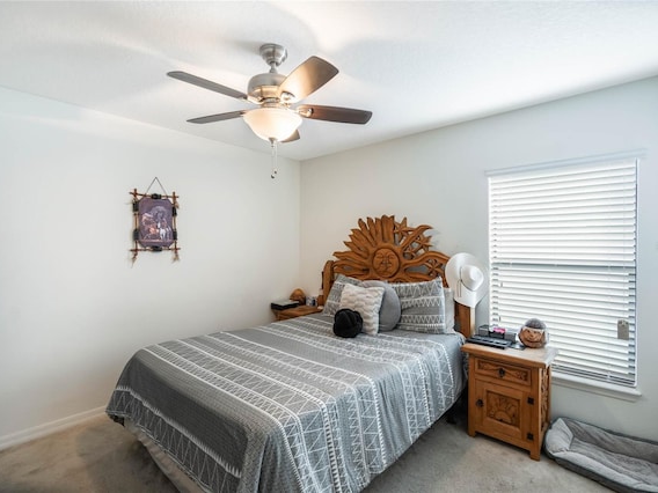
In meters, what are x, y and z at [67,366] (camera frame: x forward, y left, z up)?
(2.60, 2.05, -0.94)

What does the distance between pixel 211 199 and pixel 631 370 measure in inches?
147

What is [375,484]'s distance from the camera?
1931 mm

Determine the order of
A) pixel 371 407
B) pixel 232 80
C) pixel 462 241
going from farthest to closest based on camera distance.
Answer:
pixel 462 241, pixel 232 80, pixel 371 407

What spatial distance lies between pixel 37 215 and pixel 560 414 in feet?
13.6

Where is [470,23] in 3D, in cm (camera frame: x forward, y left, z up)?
(162, -69, 108)

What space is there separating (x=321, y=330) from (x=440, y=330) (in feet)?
3.15

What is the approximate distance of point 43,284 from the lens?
8.16 ft

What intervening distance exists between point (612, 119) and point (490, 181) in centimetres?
85

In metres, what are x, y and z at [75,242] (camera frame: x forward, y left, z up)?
(2.63, 2.00, 0.03)

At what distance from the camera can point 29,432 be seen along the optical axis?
2.42 metres

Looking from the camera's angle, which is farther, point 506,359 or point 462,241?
point 462,241

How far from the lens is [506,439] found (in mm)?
2292

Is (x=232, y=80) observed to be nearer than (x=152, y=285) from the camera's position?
Yes

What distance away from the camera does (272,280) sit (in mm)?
4077

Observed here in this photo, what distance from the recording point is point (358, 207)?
3782 mm

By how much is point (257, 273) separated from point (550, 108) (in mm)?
3173

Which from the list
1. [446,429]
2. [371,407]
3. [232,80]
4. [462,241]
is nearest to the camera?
[371,407]

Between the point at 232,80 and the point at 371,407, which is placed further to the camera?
the point at 232,80

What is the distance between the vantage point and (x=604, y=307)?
236 cm

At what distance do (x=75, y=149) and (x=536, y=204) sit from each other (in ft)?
12.0

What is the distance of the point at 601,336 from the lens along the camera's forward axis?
7.77ft

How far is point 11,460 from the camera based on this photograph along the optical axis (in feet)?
7.14
